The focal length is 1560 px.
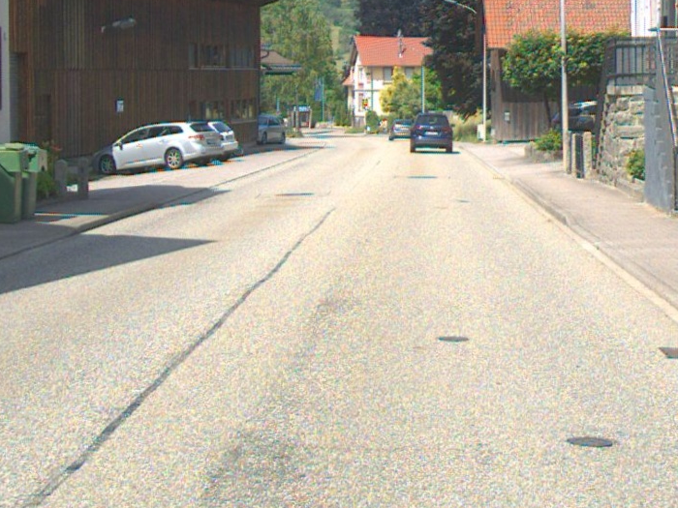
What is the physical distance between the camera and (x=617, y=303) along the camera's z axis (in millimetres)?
13210

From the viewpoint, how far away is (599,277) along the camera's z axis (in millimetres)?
15456

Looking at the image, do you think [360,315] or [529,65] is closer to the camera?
[360,315]

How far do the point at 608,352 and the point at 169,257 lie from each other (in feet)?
26.8

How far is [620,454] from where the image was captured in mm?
7301

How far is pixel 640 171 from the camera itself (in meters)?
29.8

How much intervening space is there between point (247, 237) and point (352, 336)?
30.1ft

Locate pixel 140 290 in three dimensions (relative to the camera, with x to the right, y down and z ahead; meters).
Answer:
(-1.76, 0.30, 14.14)

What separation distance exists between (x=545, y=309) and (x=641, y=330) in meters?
1.37

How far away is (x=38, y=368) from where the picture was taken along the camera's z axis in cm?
980

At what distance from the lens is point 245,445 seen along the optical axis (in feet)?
24.4

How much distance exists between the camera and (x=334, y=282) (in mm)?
14597

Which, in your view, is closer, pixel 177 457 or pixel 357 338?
pixel 177 457

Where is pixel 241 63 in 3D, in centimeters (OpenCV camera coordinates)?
(-466, -870, 7473)

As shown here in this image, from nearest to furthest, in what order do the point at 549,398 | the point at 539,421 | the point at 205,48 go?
the point at 539,421 → the point at 549,398 → the point at 205,48

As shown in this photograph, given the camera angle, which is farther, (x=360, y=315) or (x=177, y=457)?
(x=360, y=315)

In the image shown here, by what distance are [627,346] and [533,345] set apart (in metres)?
0.64

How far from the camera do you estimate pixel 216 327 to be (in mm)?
11445

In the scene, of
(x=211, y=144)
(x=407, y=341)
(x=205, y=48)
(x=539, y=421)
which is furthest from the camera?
(x=205, y=48)

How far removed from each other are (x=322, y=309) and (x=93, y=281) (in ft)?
11.4

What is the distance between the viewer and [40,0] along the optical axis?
173 feet

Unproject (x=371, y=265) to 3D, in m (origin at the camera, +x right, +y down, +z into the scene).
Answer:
(0.34, 0.12, 16.17)

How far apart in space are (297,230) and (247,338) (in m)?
9.94
